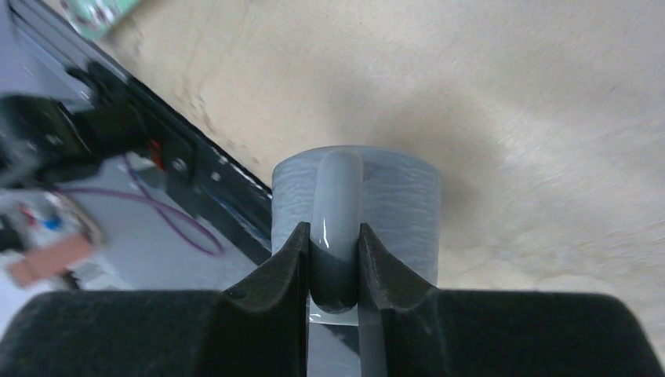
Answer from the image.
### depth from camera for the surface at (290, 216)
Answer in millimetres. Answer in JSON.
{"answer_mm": 172}

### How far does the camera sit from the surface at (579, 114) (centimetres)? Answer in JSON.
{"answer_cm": 18.5}

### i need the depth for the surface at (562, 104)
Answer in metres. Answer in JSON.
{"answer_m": 0.188}

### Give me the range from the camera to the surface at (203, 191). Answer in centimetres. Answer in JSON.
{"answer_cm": 41.4}

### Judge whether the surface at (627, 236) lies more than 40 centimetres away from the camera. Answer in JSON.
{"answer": false}

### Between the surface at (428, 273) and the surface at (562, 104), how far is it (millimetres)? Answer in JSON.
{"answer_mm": 121}

